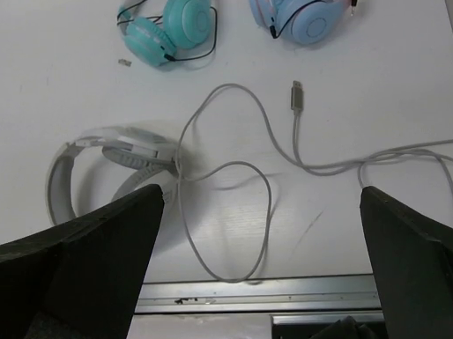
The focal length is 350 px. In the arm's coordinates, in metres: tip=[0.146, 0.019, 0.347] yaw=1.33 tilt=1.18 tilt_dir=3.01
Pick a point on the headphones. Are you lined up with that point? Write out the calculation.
Headphones: pixel (303, 17)
Spot straight below the gripper: (336, 235)
Gap right in the image ≈ -0.025 m
Gap up in the image ≈ 0.299 m
Image right, in the arm's axes = (cos(yaw), sin(yaw)) = (cos(1.33), sin(1.33)) = (0.238, 0.971)
Image up, in the arm's axes = (-sin(yaw), cos(yaw)) = (-0.971, 0.238)
Move = gap right · image right + gap up · image up = -0.025 · (0.238, 0.971) + 0.299 · (-0.971, 0.238) = (-0.296, 0.047) m
Target = tip + move = (0.146, 0.019) + (-0.296, 0.047) = (-0.150, 0.066) m
Length of the move = √((-0.296)² + 0.047²) = 0.300 m
Lined up (within 0.02 m)? 0.300 ≥ 0.02, so no
